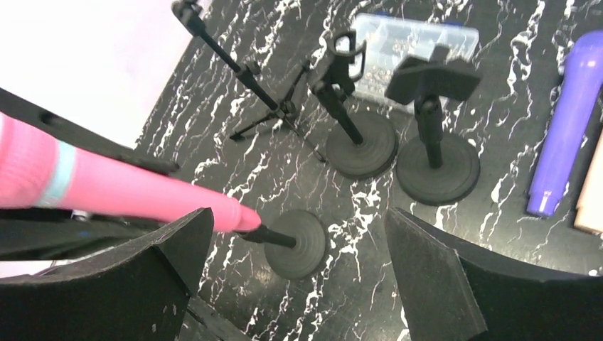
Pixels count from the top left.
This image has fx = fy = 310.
Prompt: If the image were flipped left-to-right, on which side of the plain purple microphone at (583, 74) would the pink microphone at (55, 175) be, right or left?
Response: Right

Prompt: If the arm must grab whichever item is horizontally nearer the left edge of the image, which does it take, the plain purple microphone at (583, 74) or the pink microphone at (55, 175)?
Response: The pink microphone

Prompt: Would the black clip stand at (438, 159) survive a crop that discards the left half of the image?
Response: Yes

Prompt: Dragging both straight at the camera, does the plain purple microphone at (583, 74) reach it before the pink microphone at (55, 175)?
Response: No

